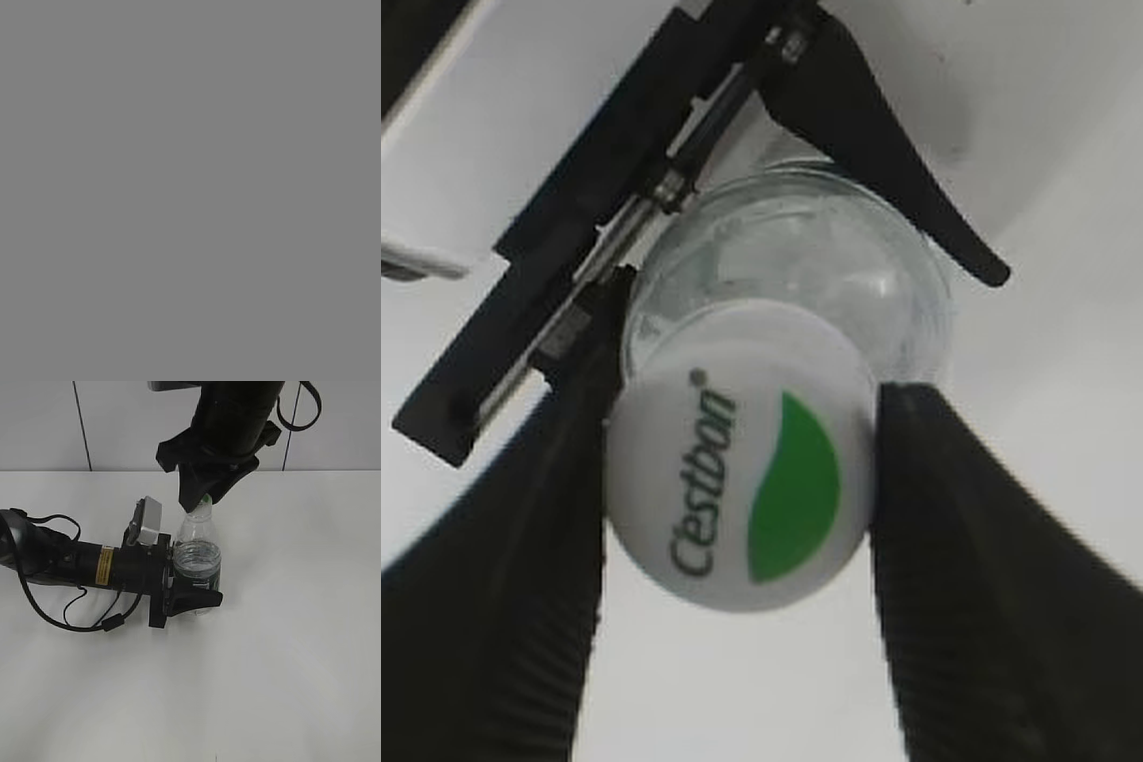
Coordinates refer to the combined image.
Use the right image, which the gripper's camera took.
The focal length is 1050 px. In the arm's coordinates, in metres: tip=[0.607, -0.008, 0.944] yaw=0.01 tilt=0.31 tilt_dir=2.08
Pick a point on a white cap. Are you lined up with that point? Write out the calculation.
White cap: pixel (742, 486)
Where the gripper would land: (744, 462)
Error right in the image: about 0.002 m
Error up in the image: about 0.005 m (as if seen from straight overhead; perspective puts the point's pixel below the landing spot)
Image right, in the arm's axes = (cos(yaw), sin(yaw)) = (cos(0.01), sin(0.01)) = (1.000, 0.010)
Image up, in the arm's axes = (-sin(yaw), cos(yaw)) = (-0.010, 1.000)
Move = error right * image right + error up * image up = 0.002 * (1.000, 0.010) + 0.005 * (-0.010, 1.000) = (0.002, 0.005) m
New position = tip + move = (0.607, -0.008) + (0.002, 0.005) = (0.609, -0.003) m
Length of the move = sqrt(0.002^2 + 0.005^2) = 0.005 m
Lined up (within 0.02 m)? 0.005 < 0.02, so yes
